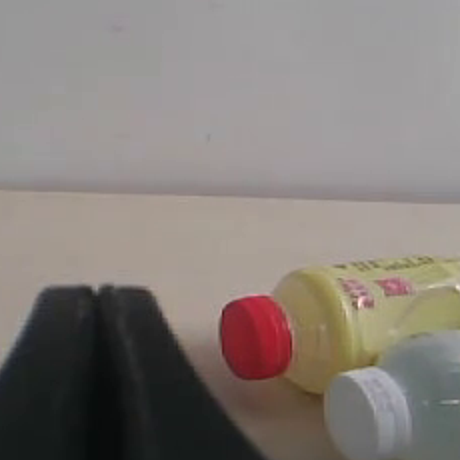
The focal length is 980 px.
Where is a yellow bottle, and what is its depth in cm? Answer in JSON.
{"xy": [331, 317], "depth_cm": 48.9}
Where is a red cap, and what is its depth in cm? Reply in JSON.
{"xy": [255, 337], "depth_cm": 49.1}
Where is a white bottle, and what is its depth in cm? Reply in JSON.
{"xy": [451, 403], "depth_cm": 43.6}
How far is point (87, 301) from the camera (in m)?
0.112
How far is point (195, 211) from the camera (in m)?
0.709
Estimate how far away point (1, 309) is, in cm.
56.2
